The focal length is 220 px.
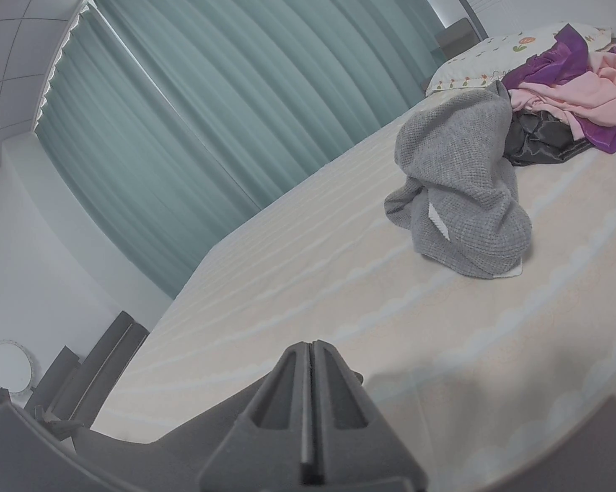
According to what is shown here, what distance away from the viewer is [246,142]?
1280mm

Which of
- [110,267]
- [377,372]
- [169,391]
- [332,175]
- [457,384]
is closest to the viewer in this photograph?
[457,384]

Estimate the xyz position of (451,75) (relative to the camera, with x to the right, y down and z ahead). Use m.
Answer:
(0.578, -0.669, 0.611)

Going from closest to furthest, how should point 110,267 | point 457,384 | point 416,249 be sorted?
point 457,384
point 416,249
point 110,267

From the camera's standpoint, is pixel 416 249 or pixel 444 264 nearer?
pixel 444 264

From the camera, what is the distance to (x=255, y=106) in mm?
1153

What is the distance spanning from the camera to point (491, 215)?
13.3 cm

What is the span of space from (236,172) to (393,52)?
1.27 metres

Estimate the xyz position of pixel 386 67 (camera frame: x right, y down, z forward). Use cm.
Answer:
(47.4, -105.3, 100.5)

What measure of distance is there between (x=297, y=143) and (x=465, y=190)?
127.6cm

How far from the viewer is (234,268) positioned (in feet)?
2.21

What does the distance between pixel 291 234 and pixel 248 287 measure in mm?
177

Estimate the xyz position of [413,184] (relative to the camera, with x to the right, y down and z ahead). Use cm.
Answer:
(14.2, -8.2, 26.7)

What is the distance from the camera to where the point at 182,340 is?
1.629 ft

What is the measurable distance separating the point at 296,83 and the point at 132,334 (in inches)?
97.66

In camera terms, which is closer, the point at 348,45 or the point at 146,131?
the point at 348,45

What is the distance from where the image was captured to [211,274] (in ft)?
2.76

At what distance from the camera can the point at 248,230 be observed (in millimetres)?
1026

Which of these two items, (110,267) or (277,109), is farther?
(110,267)

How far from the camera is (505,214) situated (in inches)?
5.06

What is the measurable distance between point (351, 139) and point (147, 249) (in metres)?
2.12

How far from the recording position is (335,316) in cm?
25.3

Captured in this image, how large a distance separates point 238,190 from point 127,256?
1.63 meters
